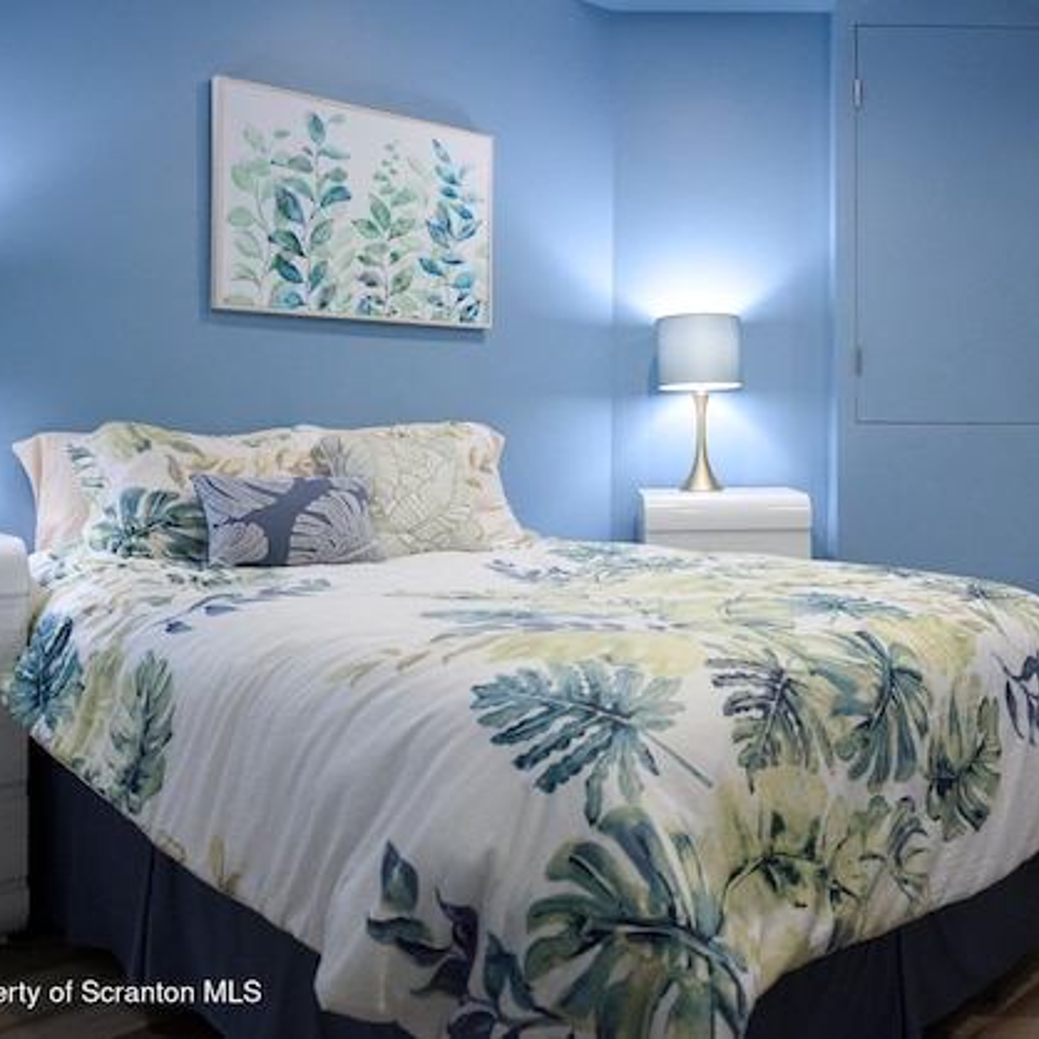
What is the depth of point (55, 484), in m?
2.698
